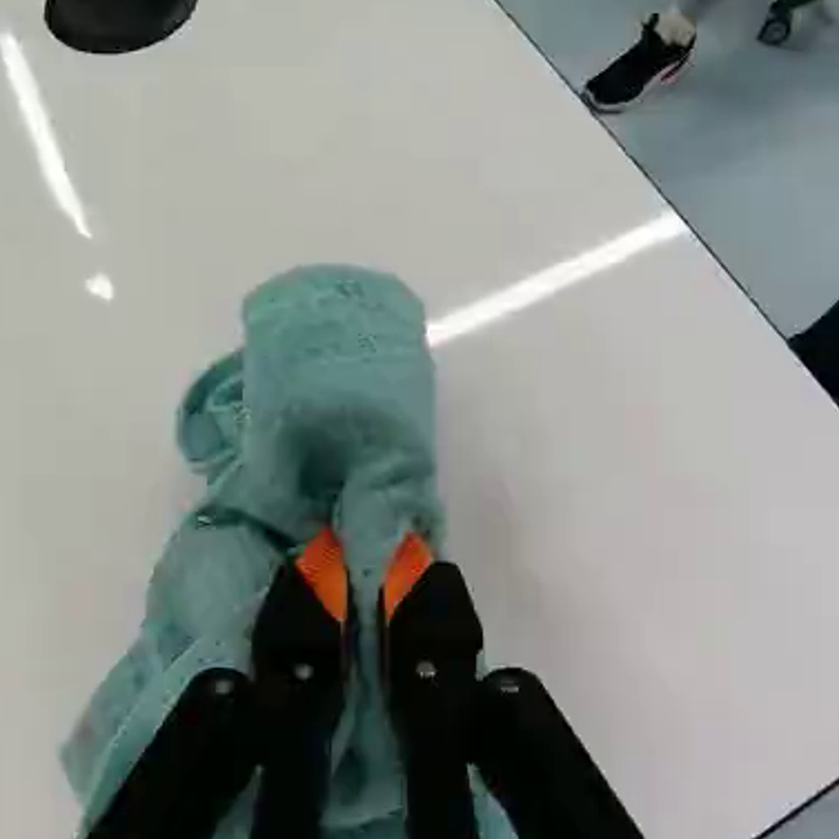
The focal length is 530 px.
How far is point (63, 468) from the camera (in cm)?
22.4
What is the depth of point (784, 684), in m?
0.198
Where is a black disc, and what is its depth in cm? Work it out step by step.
Location: (121, 1)
Endpoints: (47, 0), (196, 0)
Apparent span = 196 - 47 = 149 px
True span ≈ 8.9 cm
Depth = focal length * true span / apparent span = 530 * 8.9 / 149 = 31.7 cm
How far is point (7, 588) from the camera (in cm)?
20.8
